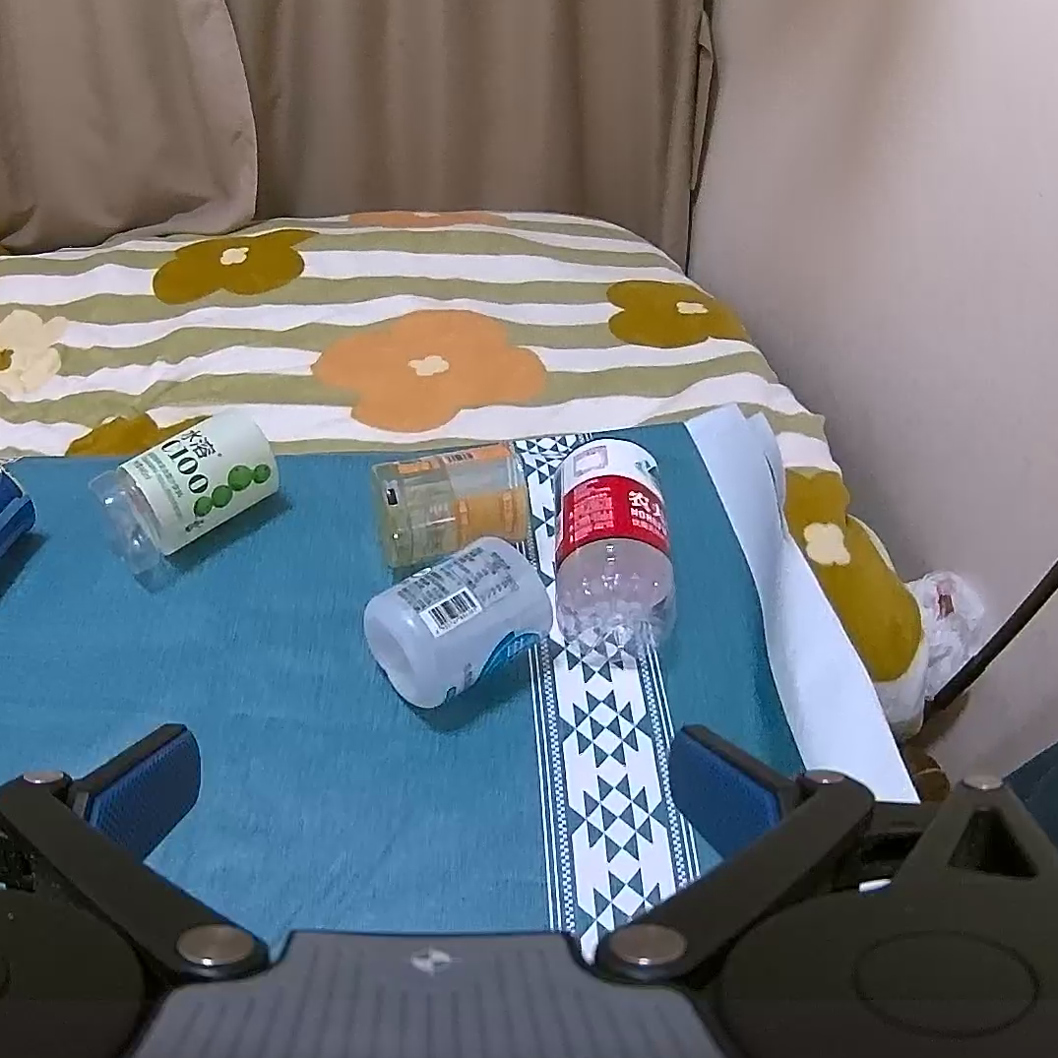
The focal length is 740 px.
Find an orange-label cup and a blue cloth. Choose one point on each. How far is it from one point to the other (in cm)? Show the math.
Orange-label cup: pixel (453, 515), depth ≈ 40.1 cm
Blue cloth: pixel (241, 702), depth ≈ 36.9 cm
Offset in the image plane ≈ 14.8 cm
Depth offset = 40.1 - 36.9 = 3.2 cm
Straight-line distance = √(offset in the image plane² + depth offset²) = √(14.8² + 3.2²) = 15.1 cm
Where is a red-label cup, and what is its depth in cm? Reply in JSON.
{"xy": [612, 554], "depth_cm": 36.4}
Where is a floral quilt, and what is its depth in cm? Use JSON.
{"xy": [418, 347], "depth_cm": 95.9}
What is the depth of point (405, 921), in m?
0.29
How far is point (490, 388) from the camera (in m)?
0.89
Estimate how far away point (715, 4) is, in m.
1.02
